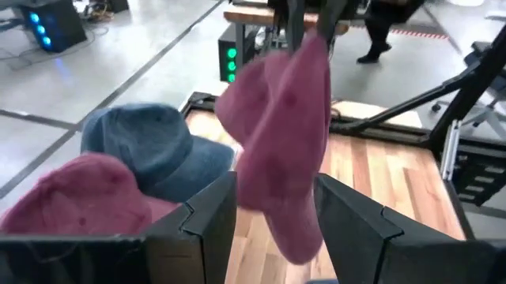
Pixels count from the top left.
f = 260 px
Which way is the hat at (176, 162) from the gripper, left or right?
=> left
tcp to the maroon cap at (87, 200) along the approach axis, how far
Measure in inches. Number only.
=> 6.2
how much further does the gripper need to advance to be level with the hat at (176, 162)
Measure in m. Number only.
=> 0.292
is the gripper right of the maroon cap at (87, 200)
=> Yes.
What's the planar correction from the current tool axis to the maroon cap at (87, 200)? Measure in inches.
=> 8.1 to the left, then 4.2 down
